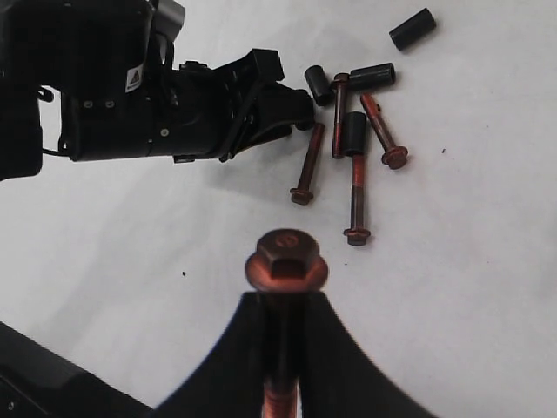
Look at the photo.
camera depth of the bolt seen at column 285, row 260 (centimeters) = 9.5
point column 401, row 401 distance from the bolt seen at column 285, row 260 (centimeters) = 3.6
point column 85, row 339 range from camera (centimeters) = 44.5
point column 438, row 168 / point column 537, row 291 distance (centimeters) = 10.3
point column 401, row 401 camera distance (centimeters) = 7.1
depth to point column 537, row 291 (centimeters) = 26.5
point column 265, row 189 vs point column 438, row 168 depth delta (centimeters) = 7.2
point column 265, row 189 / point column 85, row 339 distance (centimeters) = 24.9
